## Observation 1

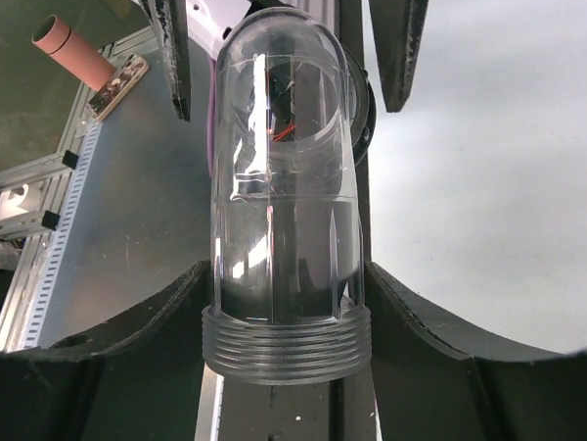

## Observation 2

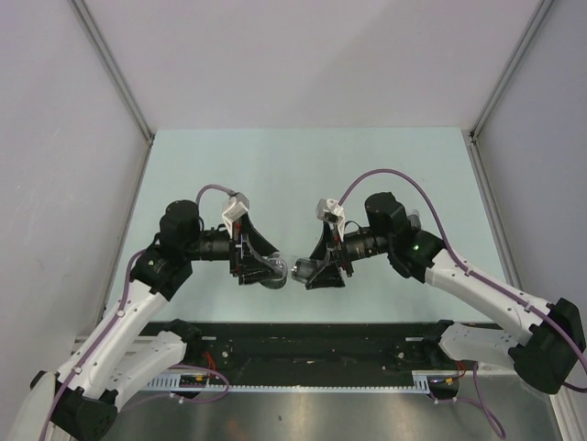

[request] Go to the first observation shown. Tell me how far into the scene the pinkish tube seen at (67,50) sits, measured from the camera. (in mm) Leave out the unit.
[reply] 694
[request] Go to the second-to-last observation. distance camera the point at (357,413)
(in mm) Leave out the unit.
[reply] 333
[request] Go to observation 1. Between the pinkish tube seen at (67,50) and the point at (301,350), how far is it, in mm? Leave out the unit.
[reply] 796
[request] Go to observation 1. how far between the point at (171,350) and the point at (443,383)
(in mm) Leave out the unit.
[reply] 58
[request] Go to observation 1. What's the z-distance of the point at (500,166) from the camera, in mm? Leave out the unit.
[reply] 362
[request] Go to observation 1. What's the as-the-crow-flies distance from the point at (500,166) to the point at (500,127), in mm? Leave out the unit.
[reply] 44
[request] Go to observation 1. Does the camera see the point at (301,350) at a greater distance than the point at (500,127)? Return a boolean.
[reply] False
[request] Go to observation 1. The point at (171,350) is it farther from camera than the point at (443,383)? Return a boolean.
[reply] True
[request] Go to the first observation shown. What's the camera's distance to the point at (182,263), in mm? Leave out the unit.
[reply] 491
